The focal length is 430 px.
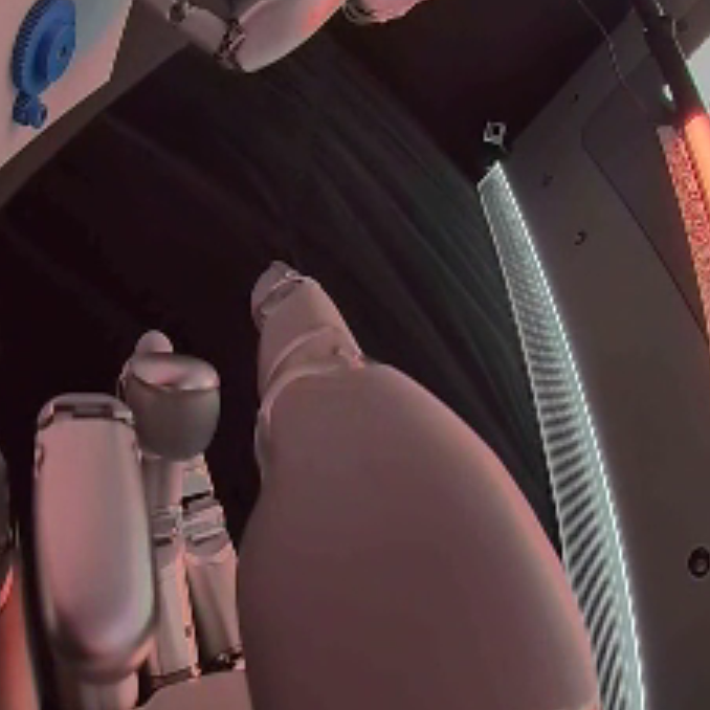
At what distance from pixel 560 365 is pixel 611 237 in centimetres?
70.3

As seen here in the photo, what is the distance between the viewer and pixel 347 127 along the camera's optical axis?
1.84 m

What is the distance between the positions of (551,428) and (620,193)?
1.25 metres

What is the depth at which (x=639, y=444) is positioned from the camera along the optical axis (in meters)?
1.68

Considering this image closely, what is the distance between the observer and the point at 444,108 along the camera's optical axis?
10.428 ft

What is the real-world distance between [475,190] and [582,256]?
1.33 metres

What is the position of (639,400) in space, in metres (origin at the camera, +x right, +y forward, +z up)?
(1.327, 1.763, -0.129)

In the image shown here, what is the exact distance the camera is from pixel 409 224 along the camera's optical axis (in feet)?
6.12

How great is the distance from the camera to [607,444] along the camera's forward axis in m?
1.80

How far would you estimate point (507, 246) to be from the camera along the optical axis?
296.8 centimetres

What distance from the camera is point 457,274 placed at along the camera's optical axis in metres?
2.06

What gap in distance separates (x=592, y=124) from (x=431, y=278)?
2.00m

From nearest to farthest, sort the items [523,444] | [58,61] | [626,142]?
[58,61] < [523,444] < [626,142]

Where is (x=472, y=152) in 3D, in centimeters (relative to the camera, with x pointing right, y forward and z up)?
(100.6, 340.5, 135.0)

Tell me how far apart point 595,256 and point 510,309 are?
594 millimetres

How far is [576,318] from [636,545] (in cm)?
107.3

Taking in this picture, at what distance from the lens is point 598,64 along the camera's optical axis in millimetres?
2884

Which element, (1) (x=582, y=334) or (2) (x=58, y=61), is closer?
(2) (x=58, y=61)

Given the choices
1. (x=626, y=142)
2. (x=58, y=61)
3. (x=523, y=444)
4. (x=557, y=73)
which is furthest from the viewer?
(x=557, y=73)

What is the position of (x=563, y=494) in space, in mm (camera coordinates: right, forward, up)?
(1006, 1865, -496)

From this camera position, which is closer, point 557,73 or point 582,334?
point 582,334

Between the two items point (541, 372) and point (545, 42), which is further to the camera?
point (545, 42)

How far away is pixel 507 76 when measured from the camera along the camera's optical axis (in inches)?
122.22
